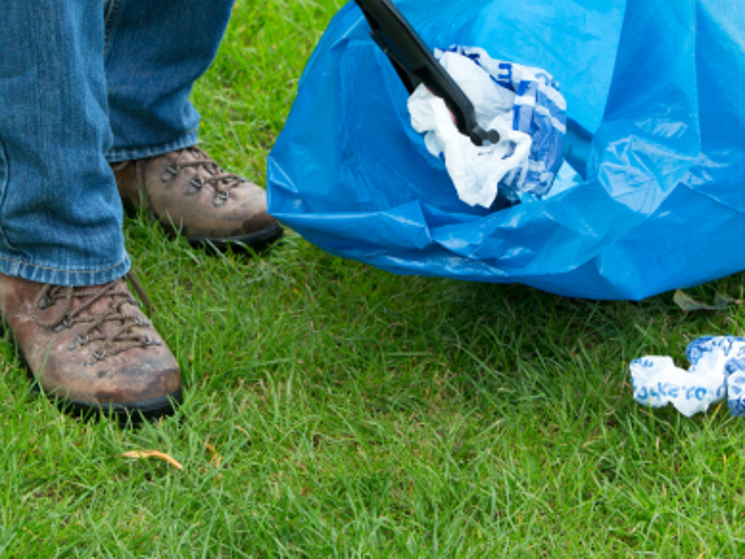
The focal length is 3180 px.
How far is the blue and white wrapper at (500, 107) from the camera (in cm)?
328.4
